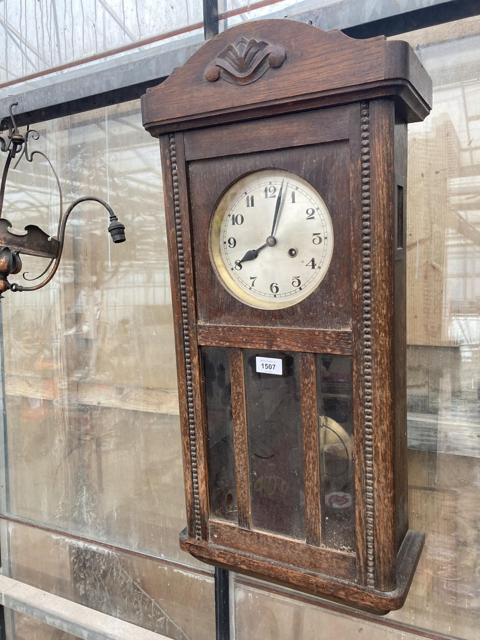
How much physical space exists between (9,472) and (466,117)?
1713 millimetres

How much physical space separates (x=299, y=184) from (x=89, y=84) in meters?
0.68

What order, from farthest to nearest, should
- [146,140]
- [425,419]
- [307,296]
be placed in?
[146,140], [425,419], [307,296]

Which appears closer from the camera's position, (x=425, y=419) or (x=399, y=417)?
(x=399, y=417)

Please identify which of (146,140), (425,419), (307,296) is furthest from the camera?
(146,140)

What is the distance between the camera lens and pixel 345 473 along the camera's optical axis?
815mm

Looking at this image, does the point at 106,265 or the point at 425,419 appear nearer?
the point at 425,419

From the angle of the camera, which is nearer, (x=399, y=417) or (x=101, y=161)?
(x=399, y=417)

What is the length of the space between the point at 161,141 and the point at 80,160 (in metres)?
0.70

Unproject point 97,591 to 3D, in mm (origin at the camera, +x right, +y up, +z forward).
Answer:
(-451, -859, 1588)

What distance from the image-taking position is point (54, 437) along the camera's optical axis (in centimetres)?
163

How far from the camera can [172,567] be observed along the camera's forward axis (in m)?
1.45

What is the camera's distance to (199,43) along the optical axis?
1171 millimetres

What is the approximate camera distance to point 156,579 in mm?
1480

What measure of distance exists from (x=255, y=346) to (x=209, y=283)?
14cm

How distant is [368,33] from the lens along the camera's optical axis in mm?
946

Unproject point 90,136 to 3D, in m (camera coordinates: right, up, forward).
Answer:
(-0.44, 0.53, 1.46)

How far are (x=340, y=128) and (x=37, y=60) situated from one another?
3.94 ft

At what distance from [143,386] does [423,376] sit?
0.77m

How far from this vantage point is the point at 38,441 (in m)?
1.66

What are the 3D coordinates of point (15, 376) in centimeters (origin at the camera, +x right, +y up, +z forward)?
(-75, -19, 169)

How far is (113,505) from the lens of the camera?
154 centimetres

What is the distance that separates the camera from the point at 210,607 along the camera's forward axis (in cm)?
141
